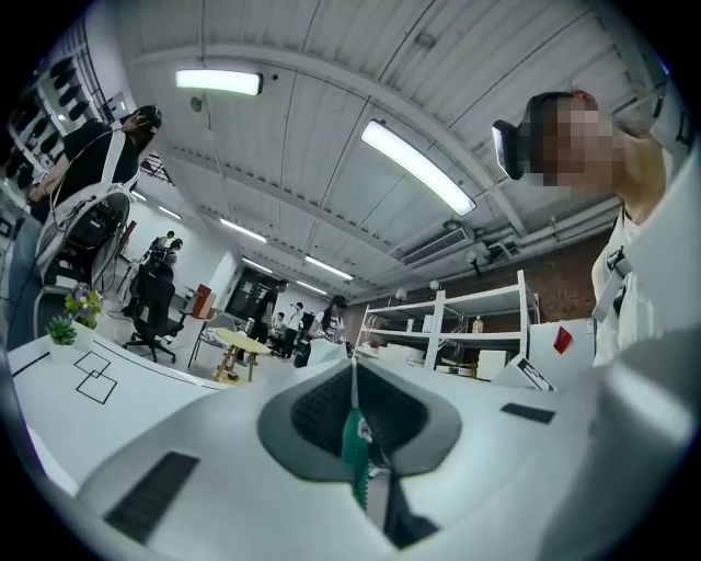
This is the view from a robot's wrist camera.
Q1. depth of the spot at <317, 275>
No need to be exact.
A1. Approximately 502cm.

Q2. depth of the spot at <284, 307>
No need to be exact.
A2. Approximately 451cm.

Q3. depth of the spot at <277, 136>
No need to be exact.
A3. Approximately 153cm.

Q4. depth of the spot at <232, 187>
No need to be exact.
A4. Approximately 254cm.

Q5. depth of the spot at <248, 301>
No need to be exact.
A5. Approximately 449cm.

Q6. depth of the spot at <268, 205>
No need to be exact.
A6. Approximately 284cm.

